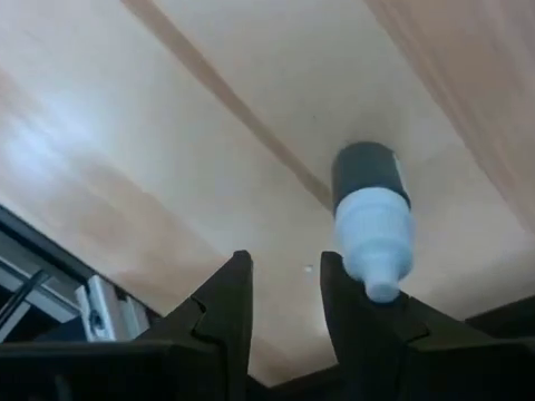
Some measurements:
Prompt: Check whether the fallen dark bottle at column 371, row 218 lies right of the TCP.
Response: Yes

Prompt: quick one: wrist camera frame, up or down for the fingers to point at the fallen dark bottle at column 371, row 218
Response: Up

